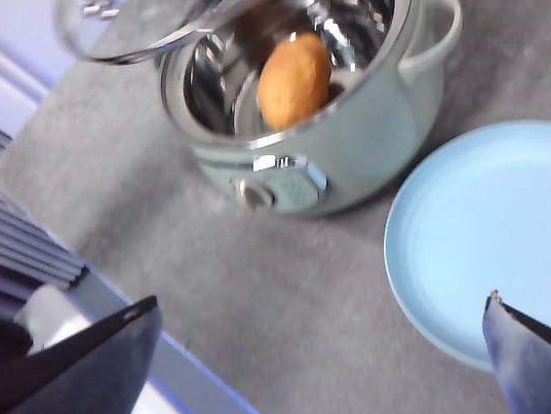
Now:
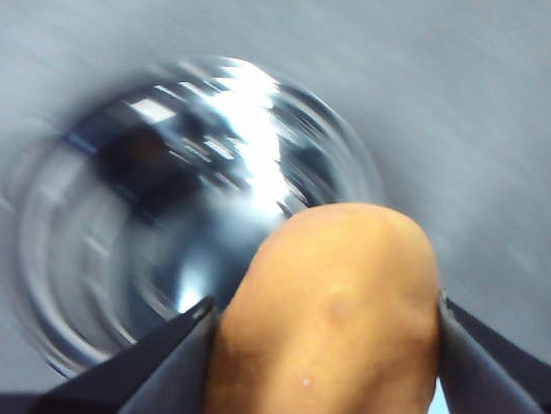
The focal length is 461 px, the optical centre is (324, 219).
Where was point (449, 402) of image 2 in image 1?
on the gripper
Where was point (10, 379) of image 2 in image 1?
[191, 231]
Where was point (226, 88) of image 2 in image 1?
out of view
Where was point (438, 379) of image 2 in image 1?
on the gripper
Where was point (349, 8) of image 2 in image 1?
out of view
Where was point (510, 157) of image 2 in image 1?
out of view
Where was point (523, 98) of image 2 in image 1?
out of view
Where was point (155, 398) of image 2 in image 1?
on the gripper
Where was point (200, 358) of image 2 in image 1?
on the gripper
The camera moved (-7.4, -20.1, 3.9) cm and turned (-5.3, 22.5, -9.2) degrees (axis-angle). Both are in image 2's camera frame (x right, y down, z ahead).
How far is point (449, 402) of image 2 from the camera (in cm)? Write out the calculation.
Match in image 1: it moves with the camera, so can't triangulate
Estimated depth: about 11.6 cm
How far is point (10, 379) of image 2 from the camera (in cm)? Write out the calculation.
Match in image 1: (191, 231)
Lens distortion: small
Without the rotation = (191, 231) rotated by (5.3, -22.5, 9.2) degrees = (-41, 142)
Parallax in y = 142 - 379 = -237 px
Pixels from centre = 142 - 219 = -77 px
Depth = (focal length * move down - pixels from centre * move ahead) / parallax = (461 * (-20.1) - (-77) * 3.9) / (-237) = (-9266.1 - (-300.3)) / (-237) = -8965.8 / (-237) = 37.8 cm
